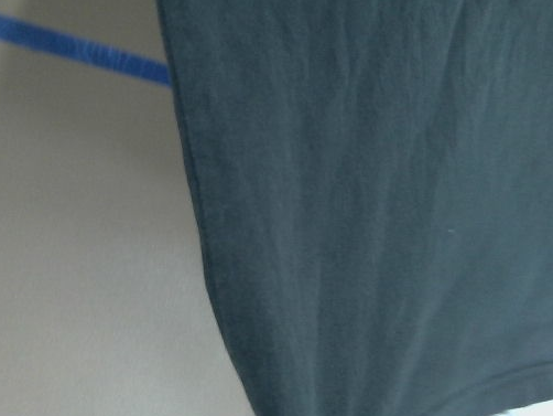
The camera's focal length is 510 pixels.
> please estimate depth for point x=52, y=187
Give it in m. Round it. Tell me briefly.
It's roughly 0.24 m from the lens.
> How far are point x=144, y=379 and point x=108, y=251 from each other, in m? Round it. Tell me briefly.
Around 0.09 m, point to point.
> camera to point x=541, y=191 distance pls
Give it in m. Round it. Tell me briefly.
Around 0.34 m.
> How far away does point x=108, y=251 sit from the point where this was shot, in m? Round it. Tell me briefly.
It's 0.27 m away.
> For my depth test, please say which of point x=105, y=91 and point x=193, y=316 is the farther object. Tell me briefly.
Point x=193, y=316 is more distant.
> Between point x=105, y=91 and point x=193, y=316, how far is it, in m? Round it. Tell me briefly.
My estimate is 0.14 m.
